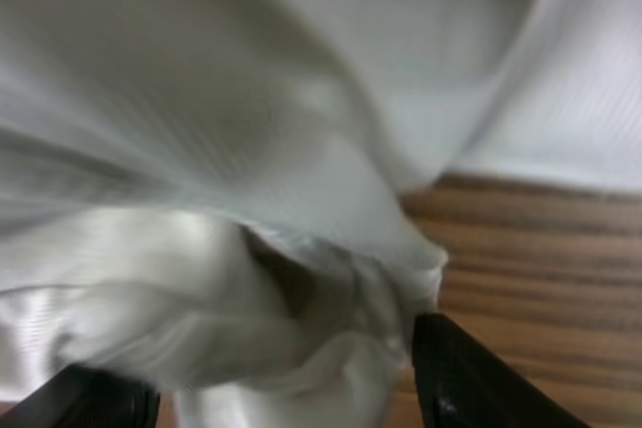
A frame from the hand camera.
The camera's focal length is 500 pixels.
How far do I shift left or right to line up with the white garment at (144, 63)? Reply in plain English.
Compared with the fingertips, the white garment sits off to the side by 26 mm left.
you need to point at the white garment - up or down in your camera picture? Reply in plain English.
Pointing the TCP at the white garment means moving it in the image up.
